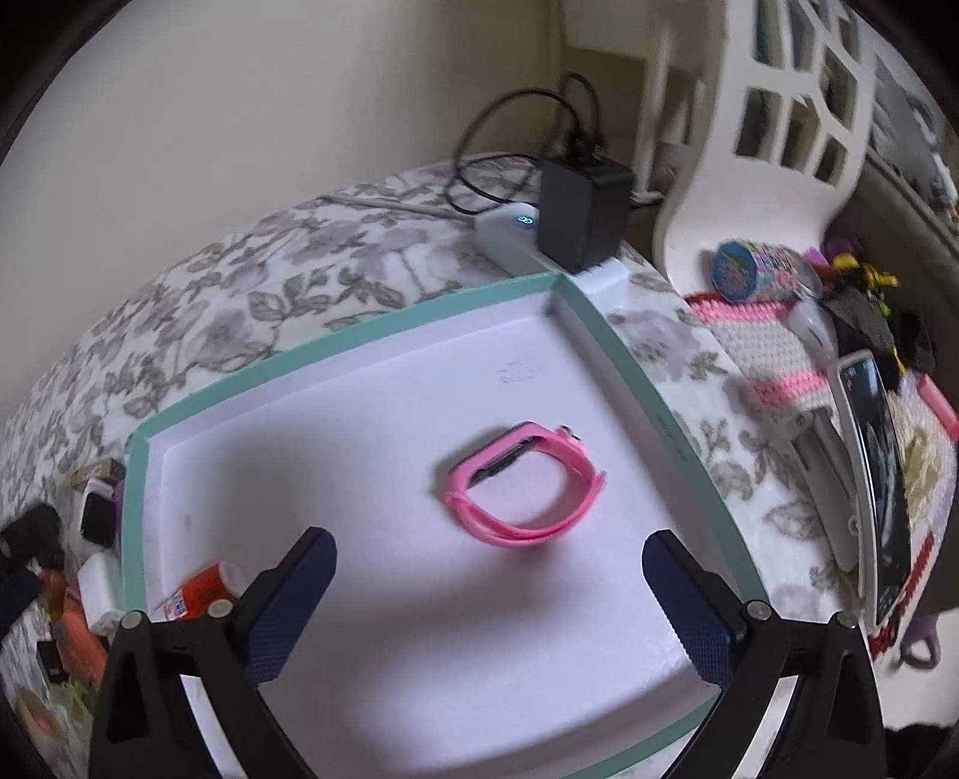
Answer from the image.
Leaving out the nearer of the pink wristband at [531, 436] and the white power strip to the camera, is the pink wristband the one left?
no
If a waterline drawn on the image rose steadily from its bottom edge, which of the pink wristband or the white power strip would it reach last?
the white power strip
